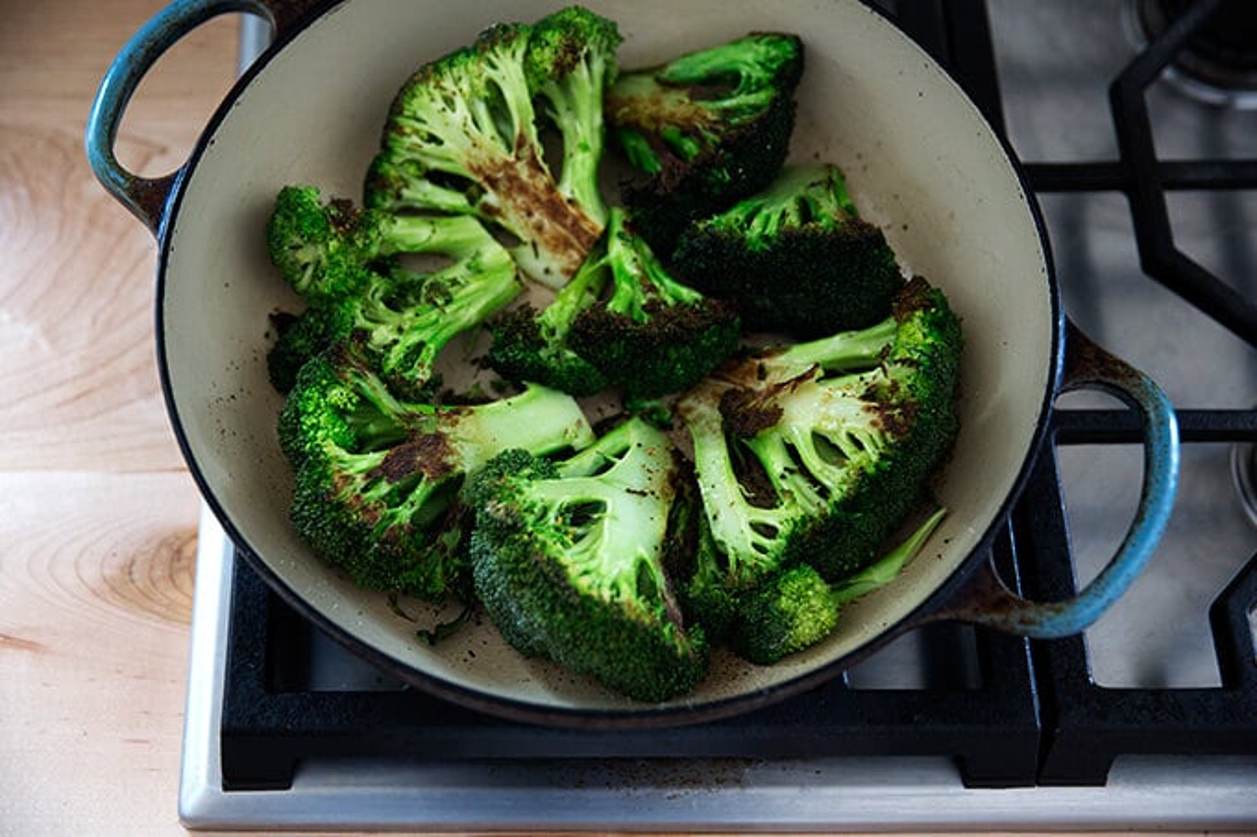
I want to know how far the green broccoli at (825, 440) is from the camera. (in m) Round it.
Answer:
0.80m
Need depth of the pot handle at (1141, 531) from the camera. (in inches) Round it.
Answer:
28in
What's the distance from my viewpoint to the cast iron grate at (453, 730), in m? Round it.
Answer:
0.76m
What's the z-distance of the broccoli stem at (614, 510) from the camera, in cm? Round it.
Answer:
77cm
